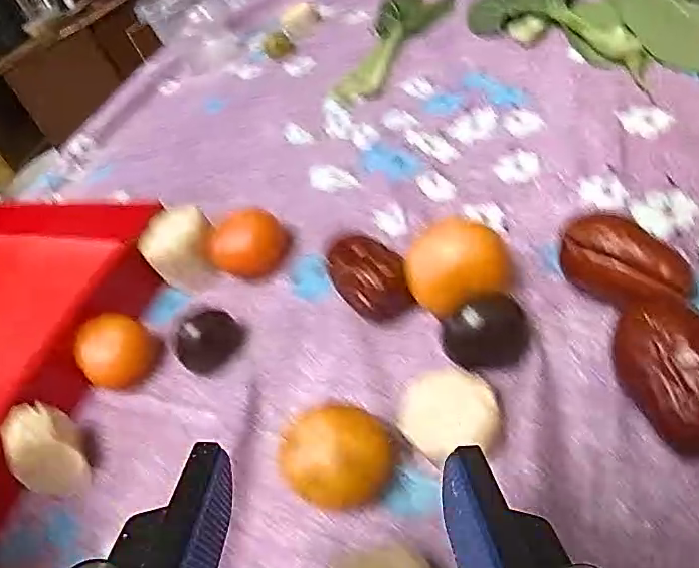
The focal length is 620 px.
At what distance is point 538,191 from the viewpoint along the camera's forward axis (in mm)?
251

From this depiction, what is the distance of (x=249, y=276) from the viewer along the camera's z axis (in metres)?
0.28

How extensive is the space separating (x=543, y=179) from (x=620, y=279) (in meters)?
0.09

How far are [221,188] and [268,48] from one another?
0.18 m

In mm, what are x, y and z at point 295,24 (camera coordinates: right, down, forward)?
(-45, -220, 489)

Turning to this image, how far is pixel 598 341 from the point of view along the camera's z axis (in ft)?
0.62

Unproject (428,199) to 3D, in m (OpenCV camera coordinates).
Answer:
(0.036, -0.038, 0.274)

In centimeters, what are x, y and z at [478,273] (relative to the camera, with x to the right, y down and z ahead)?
(4.2, -0.3, 20.1)

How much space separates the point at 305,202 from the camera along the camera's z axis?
0.31 meters

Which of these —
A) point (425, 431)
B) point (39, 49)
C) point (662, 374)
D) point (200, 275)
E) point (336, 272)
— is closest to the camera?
point (662, 374)

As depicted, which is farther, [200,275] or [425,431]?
[200,275]

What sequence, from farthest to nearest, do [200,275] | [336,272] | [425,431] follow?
[200,275], [336,272], [425,431]

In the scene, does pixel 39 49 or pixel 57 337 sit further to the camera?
pixel 39 49

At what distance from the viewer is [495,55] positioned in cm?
34.8

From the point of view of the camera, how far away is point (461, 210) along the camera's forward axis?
0.855 ft

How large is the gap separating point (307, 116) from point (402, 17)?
4.73 inches

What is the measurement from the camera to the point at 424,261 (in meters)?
0.21

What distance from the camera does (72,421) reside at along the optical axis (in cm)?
24.3

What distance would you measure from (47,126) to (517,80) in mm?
1751

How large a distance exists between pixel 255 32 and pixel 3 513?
18.94 inches

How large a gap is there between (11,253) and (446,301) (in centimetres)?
34.0

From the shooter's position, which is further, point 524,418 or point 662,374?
point 524,418

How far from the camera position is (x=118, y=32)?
4.707 feet
